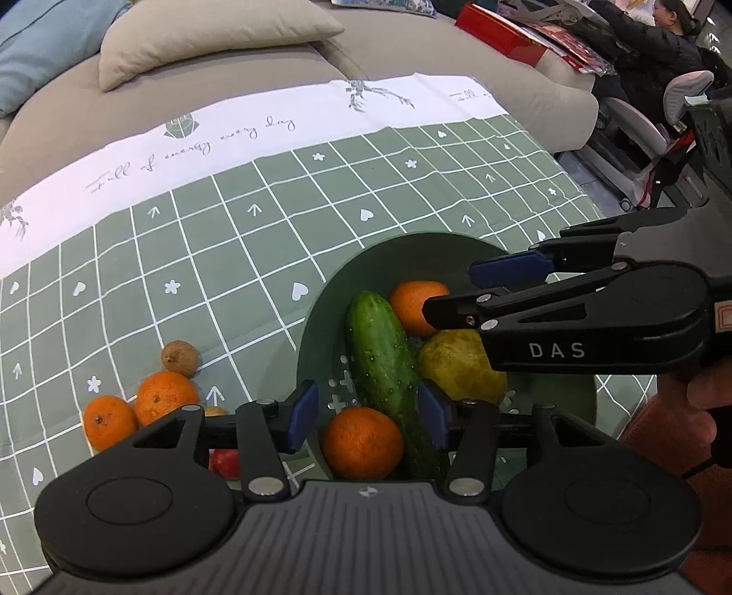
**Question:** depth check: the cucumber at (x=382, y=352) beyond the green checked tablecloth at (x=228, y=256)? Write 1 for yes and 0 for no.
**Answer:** 0

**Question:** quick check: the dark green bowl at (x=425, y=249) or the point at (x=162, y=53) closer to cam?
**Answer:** the dark green bowl at (x=425, y=249)

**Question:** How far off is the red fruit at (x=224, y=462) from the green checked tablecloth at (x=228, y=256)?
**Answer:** 172 mm

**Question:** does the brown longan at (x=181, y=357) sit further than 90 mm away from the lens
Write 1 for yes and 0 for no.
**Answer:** 1

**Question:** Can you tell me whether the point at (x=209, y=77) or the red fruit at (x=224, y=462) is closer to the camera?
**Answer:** the red fruit at (x=224, y=462)

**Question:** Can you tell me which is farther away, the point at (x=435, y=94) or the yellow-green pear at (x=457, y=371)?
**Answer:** the point at (x=435, y=94)

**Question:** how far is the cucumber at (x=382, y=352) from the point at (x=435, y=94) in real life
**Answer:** 491 mm

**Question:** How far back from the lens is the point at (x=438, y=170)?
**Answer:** 382 mm

